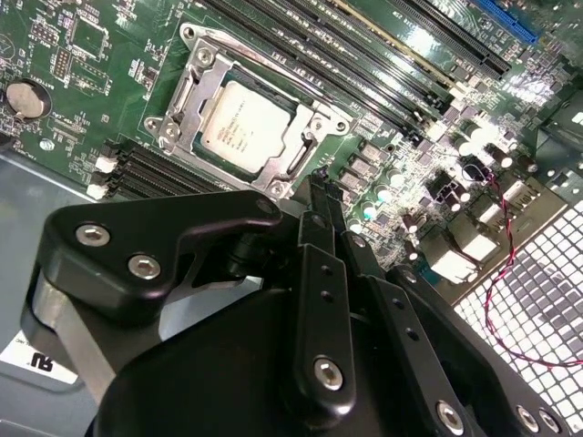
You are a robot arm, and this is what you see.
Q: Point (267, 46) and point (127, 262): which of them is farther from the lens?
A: point (267, 46)
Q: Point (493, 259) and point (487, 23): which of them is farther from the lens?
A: point (493, 259)
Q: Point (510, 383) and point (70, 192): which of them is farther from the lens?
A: point (70, 192)
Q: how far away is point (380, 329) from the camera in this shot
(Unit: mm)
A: 88
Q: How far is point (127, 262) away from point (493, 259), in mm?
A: 208
